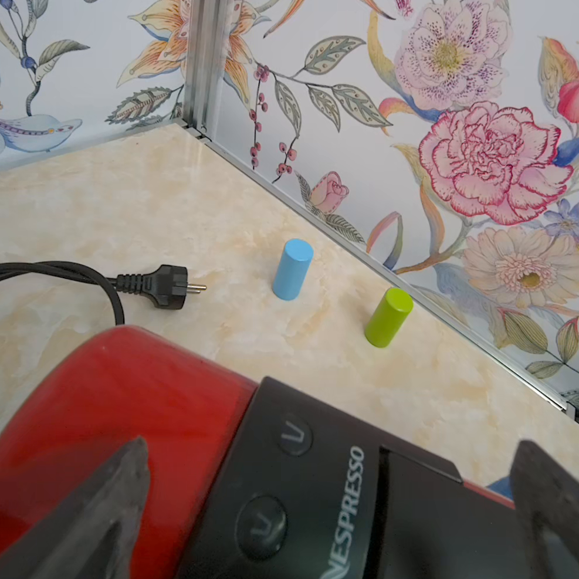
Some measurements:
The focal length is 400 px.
Is the blue cylinder near (296,259) left or right of the gripper, and by how much? Give it in centimeters.
Answer:
3.4 centimetres to the left
What about the green cylinder near (393,308), within 20 centimetres of the jaw tips?
Answer:
no
What advance is still needed to bring the fingertips level with the blue cylinder near (296,259)? Give it in centimeters.
Answer:
26.9 centimetres
